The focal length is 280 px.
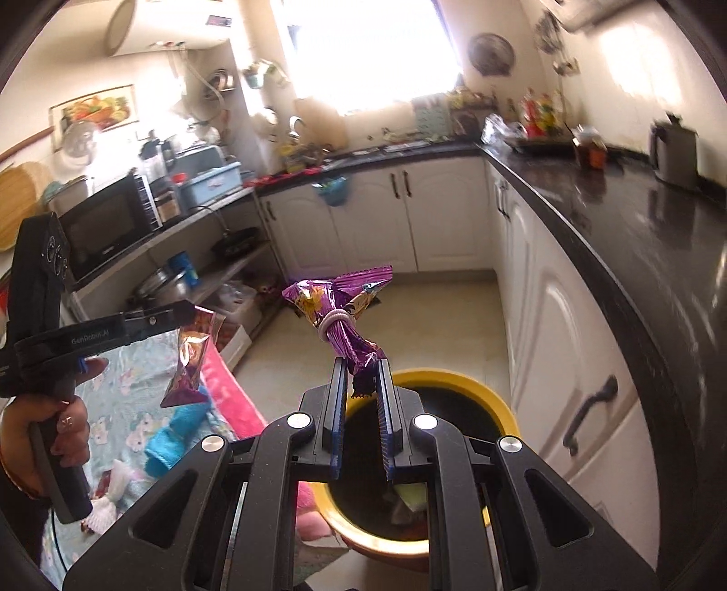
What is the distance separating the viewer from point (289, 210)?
59.20 inches

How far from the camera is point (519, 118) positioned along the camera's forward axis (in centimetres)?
116.1

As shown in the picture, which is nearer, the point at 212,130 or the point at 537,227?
the point at 537,227

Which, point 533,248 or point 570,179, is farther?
point 533,248

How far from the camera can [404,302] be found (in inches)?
57.82

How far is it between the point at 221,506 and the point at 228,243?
1.651m

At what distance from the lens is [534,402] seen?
437mm

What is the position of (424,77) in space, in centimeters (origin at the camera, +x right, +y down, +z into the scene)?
(40.4, -141.4, 133.1)

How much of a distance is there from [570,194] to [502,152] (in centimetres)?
55.1

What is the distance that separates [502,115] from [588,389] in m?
1.627

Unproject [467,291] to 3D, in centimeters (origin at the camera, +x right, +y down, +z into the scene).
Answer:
(55.6, -3.7, 138.6)

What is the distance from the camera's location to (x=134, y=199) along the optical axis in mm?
721

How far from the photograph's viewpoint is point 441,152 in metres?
1.093

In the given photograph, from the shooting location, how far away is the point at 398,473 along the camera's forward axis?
0.215ft

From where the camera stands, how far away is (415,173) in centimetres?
119.1

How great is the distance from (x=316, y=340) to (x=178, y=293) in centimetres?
70.7

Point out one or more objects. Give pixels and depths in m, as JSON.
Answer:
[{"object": "yellow-rimmed bin", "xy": [491, 400], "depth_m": 0.323}, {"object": "tied purple wrapper", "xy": [340, 304], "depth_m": 0.141}, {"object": "brown snack wrapper", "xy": [193, 359], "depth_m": 0.163}]

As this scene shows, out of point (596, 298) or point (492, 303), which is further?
point (492, 303)
